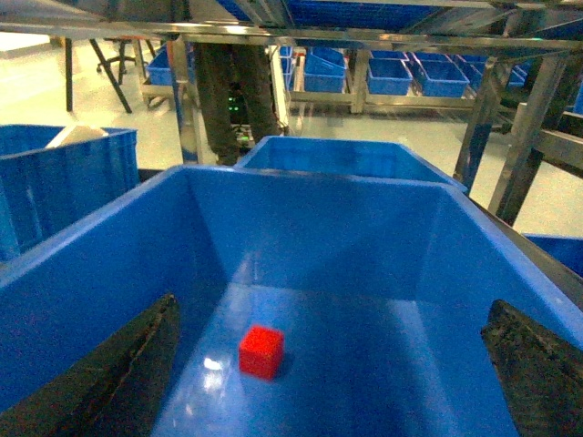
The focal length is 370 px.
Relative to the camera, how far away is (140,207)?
0.36m

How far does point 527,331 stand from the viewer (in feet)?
0.28

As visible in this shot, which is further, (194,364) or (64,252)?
(194,364)

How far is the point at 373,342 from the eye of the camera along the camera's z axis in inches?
17.05

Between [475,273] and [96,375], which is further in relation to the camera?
[475,273]

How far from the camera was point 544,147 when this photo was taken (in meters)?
0.74

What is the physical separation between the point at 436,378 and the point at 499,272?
163 millimetres

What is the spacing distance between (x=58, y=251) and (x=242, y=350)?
19.4 centimetres

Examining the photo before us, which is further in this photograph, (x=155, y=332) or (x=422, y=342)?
(x=422, y=342)

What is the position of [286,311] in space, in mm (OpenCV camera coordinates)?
(-17, 112, 477)

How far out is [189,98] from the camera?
31.95 inches

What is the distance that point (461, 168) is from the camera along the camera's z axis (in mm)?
879

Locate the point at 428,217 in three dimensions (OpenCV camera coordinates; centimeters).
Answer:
(16.2, -1.1, 46.0)

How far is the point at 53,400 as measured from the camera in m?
0.06

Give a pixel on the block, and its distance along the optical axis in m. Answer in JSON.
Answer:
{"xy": [261, 351], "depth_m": 0.366}

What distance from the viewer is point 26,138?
34.22 inches

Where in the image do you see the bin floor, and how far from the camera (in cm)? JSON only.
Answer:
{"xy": [392, 364], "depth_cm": 40.4}
